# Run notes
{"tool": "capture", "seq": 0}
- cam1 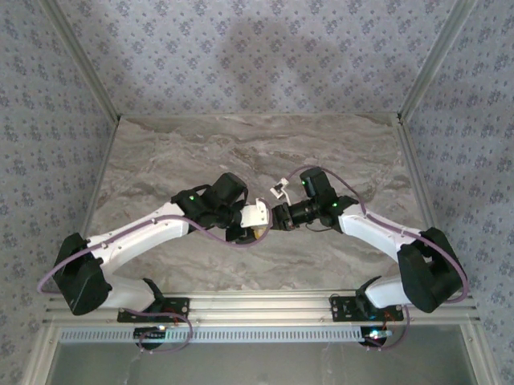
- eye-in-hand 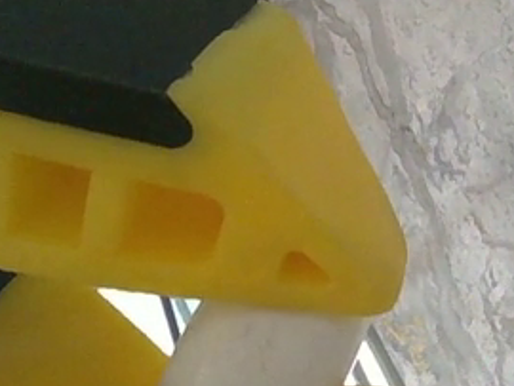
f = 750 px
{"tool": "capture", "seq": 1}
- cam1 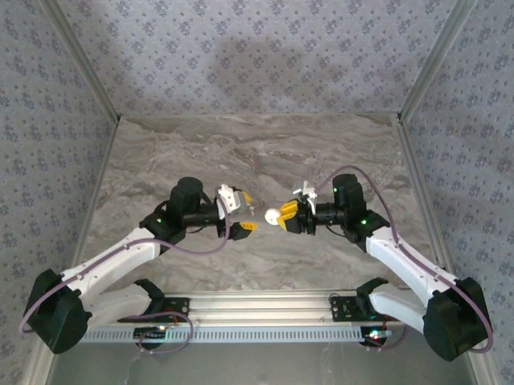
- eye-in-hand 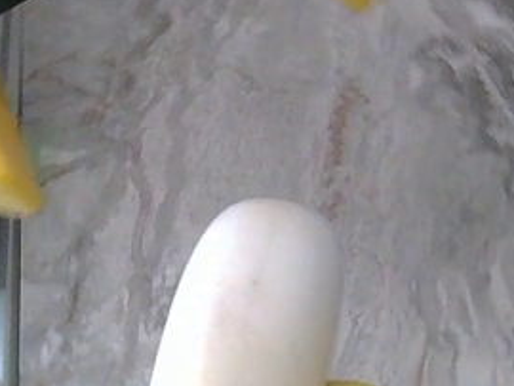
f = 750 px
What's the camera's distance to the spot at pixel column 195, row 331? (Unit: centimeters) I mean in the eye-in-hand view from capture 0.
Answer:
The camera is 9.0 cm from the spot at pixel column 195, row 331.
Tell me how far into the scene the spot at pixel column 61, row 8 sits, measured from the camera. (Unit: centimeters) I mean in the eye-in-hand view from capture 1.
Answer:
Somewhere near 63.0 cm.
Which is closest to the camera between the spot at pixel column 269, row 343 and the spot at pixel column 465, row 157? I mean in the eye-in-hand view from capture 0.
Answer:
The spot at pixel column 269, row 343 is closer.
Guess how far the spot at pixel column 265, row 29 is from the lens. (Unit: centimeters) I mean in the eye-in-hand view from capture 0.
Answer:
Approximately 8.8 cm.
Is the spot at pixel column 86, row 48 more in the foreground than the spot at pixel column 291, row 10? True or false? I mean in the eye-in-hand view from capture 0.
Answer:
true
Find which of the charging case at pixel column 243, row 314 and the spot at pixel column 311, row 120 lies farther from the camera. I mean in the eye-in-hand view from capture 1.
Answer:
The spot at pixel column 311, row 120 is further.
